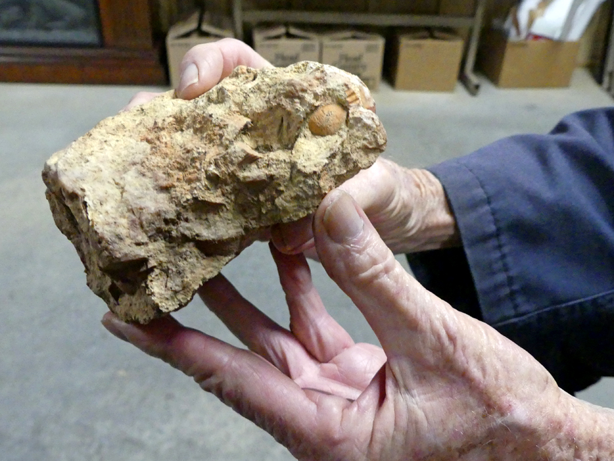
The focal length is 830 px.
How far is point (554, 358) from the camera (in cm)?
50.9
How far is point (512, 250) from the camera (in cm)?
49.0
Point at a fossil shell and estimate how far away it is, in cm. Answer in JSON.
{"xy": [327, 120], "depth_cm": 39.4}
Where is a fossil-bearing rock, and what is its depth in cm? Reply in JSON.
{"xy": [205, 177], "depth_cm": 38.9}
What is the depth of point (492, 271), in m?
0.488
